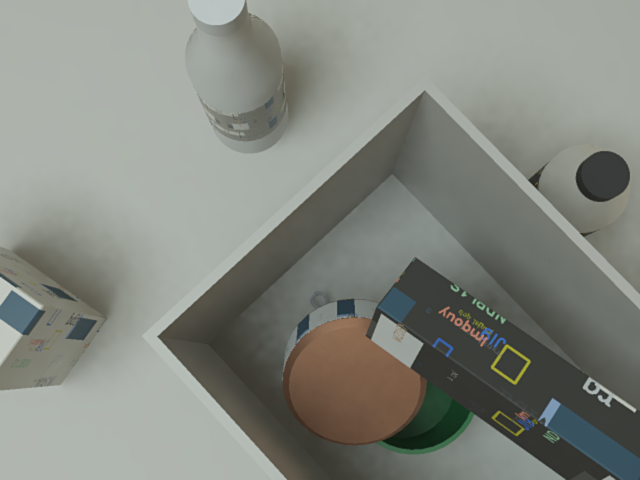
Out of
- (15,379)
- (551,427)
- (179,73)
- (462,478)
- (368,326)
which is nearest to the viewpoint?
(551,427)

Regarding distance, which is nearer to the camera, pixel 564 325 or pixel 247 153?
pixel 564 325

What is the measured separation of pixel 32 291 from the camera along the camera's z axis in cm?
55.2

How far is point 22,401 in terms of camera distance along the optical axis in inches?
26.65

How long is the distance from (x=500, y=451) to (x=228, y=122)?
30.9 centimetres

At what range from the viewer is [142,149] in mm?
702

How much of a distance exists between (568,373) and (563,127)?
0.942 feet

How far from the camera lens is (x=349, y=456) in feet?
2.195

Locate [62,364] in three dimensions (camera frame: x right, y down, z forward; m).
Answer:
(-0.182, 0.088, 0.645)

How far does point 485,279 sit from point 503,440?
11.9cm

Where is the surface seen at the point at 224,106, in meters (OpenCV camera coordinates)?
(-0.060, -0.084, 0.574)

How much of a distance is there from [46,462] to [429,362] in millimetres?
331

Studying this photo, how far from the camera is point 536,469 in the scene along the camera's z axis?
668mm

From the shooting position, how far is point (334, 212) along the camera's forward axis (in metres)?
0.614

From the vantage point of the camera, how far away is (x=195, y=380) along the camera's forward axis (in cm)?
46.2

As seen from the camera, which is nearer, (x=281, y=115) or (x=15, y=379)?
(x=15, y=379)

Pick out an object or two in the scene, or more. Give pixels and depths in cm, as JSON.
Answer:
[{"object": "can", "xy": [347, 377], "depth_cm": 53.3}]

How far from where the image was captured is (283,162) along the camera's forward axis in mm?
701
